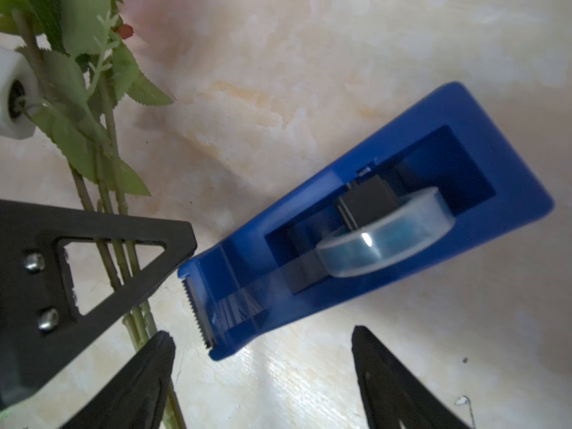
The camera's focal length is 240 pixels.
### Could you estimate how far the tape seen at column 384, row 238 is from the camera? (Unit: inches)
I'd estimate 3.6in.

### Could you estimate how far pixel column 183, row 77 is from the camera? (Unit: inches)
I'd estimate 7.8in.

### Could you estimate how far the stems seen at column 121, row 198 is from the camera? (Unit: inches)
I'd estimate 4.8in.

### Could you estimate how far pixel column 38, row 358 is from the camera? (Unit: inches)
I'd estimate 2.9in.

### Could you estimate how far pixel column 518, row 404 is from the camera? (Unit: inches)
I'd estimate 5.9in.

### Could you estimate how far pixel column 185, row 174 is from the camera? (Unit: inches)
I'd estimate 7.5in.

